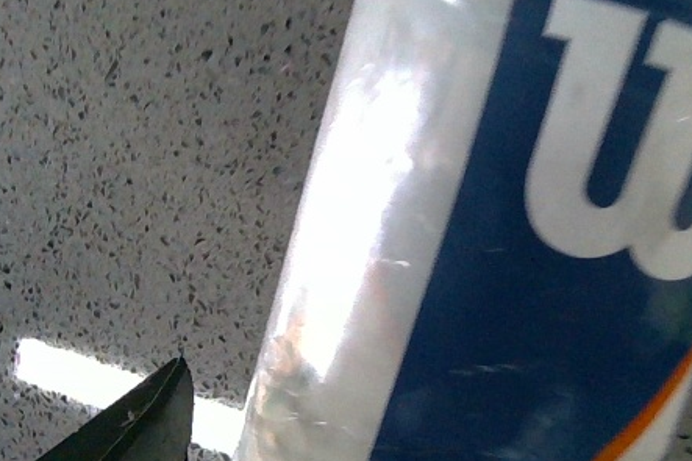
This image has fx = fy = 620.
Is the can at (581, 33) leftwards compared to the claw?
Nope.
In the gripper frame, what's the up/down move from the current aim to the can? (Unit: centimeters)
Up 5.4 cm.
